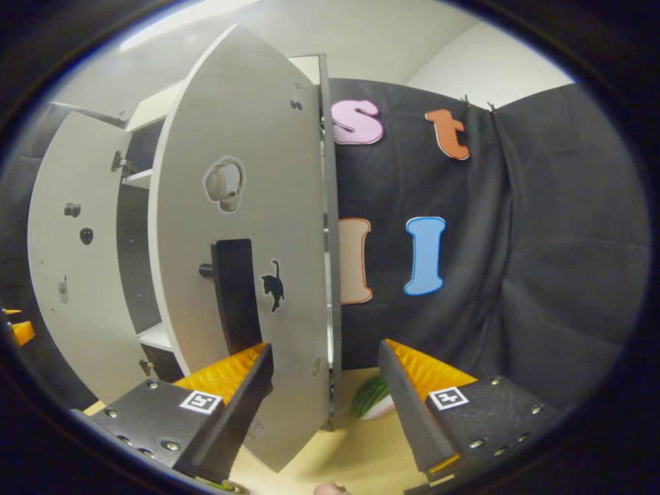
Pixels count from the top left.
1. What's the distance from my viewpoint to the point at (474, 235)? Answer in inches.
28.8 in
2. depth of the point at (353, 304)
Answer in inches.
29.7 in
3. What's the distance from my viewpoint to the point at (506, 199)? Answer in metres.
0.697 m
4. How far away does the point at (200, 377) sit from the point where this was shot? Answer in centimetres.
8.2 cm
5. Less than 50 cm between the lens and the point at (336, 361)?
yes
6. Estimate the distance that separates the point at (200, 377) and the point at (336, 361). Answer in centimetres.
33.6 cm
